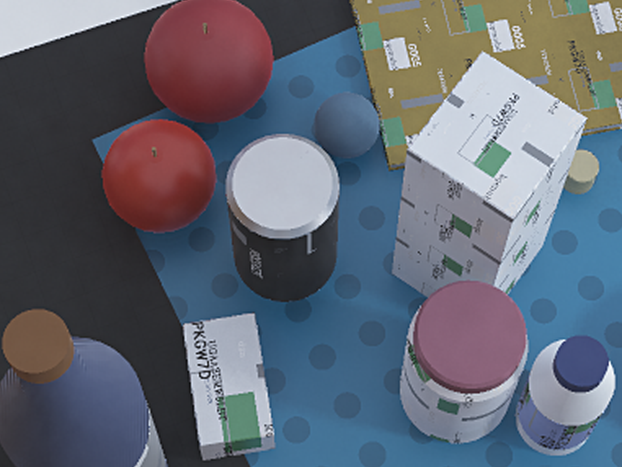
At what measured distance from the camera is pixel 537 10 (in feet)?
3.87

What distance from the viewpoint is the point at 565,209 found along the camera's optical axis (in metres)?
1.14

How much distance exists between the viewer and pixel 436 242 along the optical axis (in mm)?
1026

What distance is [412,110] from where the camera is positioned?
1.15 metres

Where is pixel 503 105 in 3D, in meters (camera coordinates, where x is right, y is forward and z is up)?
(0.105, 0.946, 0.070)

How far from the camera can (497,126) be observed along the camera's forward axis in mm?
942

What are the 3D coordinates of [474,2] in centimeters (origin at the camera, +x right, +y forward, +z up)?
(11.1, 118.3, 15.7)

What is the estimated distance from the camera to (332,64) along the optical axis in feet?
3.86

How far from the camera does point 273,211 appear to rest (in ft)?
3.31

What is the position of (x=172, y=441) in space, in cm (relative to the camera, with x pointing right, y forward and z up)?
(-8.5, 108.6, -12.8)

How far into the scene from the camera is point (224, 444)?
1.05 meters

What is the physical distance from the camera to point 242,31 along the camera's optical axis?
3.632 ft
